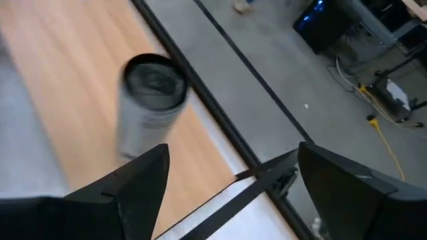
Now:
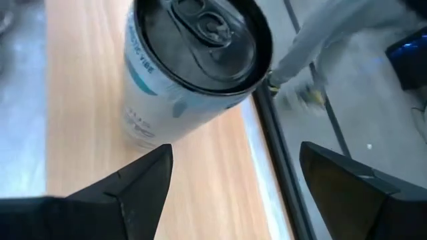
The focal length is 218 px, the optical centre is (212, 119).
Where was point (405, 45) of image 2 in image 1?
[305, 18]
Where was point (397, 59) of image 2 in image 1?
[303, 30]
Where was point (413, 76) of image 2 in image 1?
[318, 41]
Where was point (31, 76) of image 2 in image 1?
[15, 117]
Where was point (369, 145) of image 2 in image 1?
[306, 105]
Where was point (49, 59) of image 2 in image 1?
[32, 97]
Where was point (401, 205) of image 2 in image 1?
on the gripper
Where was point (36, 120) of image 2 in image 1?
[33, 146]
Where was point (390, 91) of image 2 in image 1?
[307, 57]
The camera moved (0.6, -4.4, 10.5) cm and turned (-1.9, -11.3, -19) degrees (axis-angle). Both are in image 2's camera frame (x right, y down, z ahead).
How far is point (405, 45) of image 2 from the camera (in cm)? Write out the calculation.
Same point in image 1: (305, 18)
Lens distortion: small
Corrected for the turn = (305, 18) rotated by (1.9, 11.3, 19) degrees = (398, 44)
Parallax in x = 398 - 405 = -7 px, too small to triangulate
Depth by eye ~ 204.3 cm
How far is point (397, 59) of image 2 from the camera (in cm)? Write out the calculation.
Same point in image 1: (303, 30)
Lens distortion: small
Corrected for the turn = (303, 30) rotated by (1.9, 11.3, 19) degrees = (390, 57)
Parallax in x = 390 - 397 = -7 px, too small to triangulate
Depth by eye ~ 210.6 cm
